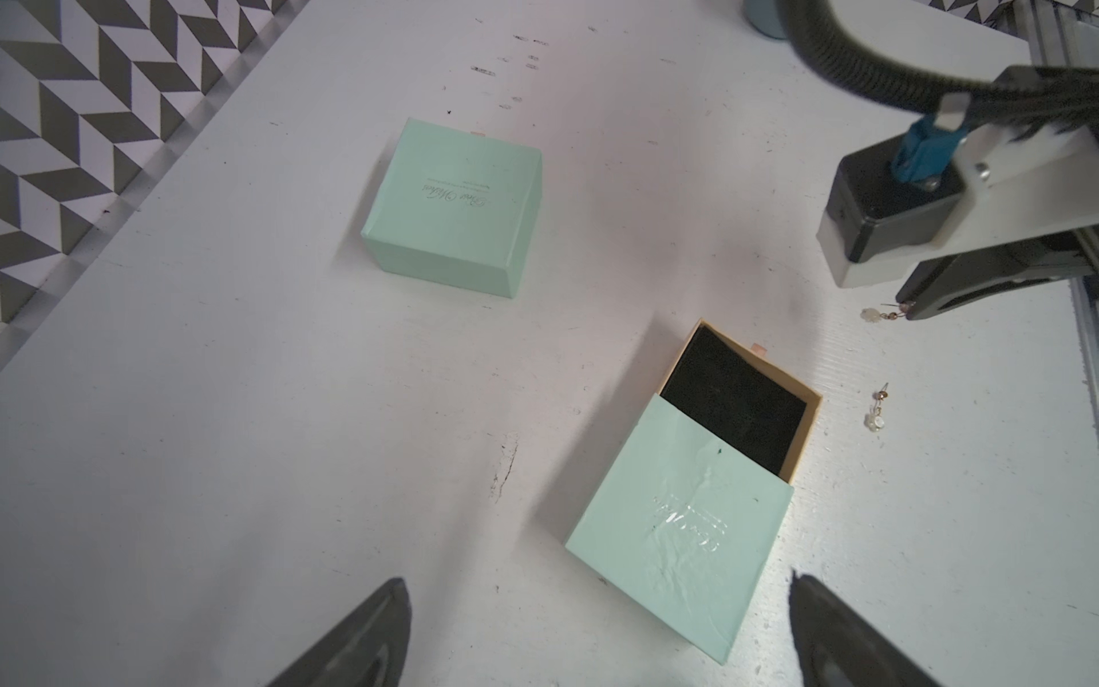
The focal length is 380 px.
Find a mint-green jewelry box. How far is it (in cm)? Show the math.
Pixel: (448, 227)
Edge pixels: (435, 281), (470, 133)
Size in pixels = sqrt((470 - 435)^2 + (281 - 133)^2) = 152 px
Real size: about 9.6 cm
Depth = focal length * real size / size in pixels = 380 * 9.6 / 152 = 24.0 cm
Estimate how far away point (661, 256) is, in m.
0.286
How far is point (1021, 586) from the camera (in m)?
0.240
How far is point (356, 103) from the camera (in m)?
0.310
